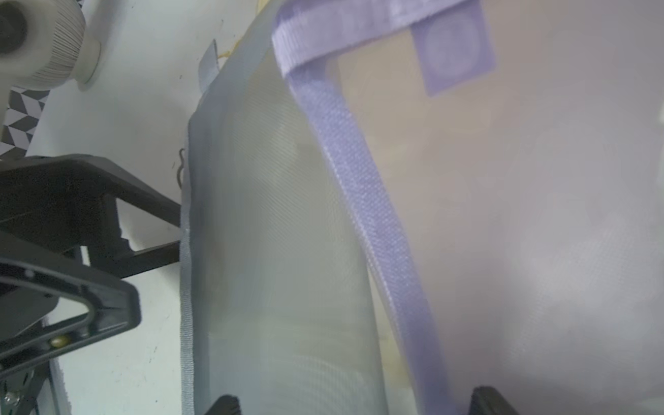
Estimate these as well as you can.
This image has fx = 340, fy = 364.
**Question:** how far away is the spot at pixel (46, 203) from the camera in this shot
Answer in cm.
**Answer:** 16.7

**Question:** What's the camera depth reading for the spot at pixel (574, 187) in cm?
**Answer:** 9.2

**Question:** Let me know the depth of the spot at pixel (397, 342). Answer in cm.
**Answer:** 10.9

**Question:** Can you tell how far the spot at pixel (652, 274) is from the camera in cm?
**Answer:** 8.2

